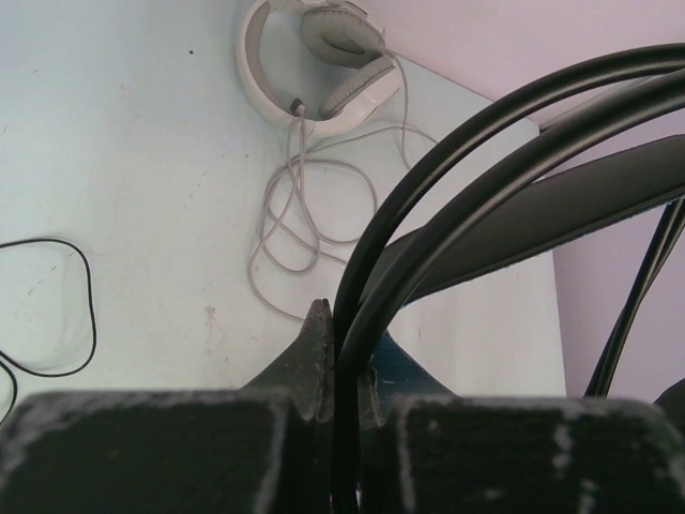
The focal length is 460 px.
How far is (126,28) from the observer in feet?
1.655

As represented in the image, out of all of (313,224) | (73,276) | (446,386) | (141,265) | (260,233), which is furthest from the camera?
(446,386)

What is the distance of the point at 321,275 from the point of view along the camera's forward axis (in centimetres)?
56.3

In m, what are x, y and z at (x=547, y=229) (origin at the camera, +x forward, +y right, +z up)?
(0.095, 0.043, 0.006)

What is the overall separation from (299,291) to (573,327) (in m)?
0.547

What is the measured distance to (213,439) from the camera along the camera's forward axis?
33 millimetres

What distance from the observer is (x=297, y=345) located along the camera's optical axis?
0.106 meters

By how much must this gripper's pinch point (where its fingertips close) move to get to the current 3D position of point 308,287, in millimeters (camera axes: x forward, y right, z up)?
(401, -42, -18)

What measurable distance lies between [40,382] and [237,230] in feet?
0.757

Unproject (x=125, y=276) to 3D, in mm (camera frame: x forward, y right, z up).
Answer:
(449, -209, -19)

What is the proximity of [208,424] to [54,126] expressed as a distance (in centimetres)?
50.9

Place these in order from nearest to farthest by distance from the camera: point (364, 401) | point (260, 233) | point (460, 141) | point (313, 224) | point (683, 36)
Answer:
point (364, 401) → point (460, 141) → point (260, 233) → point (313, 224) → point (683, 36)

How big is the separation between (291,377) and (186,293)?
1.370ft

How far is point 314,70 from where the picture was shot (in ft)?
2.061

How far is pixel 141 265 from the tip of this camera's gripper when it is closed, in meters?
0.369

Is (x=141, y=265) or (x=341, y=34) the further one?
(x=341, y=34)

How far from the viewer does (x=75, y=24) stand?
477 mm

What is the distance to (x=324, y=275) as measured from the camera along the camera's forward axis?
1.856 feet

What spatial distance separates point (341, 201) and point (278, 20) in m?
0.258

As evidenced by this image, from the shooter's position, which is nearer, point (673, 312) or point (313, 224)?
point (313, 224)

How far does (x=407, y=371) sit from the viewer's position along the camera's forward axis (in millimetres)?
90

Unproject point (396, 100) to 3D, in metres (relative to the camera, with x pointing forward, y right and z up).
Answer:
(0.699, 0.083, 0.239)

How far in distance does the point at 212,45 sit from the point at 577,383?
30.63 inches

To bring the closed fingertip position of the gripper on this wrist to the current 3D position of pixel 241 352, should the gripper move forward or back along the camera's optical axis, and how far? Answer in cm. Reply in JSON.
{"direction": "forward", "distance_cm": 34.2}

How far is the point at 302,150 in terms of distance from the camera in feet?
1.876

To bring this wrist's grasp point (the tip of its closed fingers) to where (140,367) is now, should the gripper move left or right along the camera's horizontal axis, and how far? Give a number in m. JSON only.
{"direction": "left", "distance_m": 0.192}
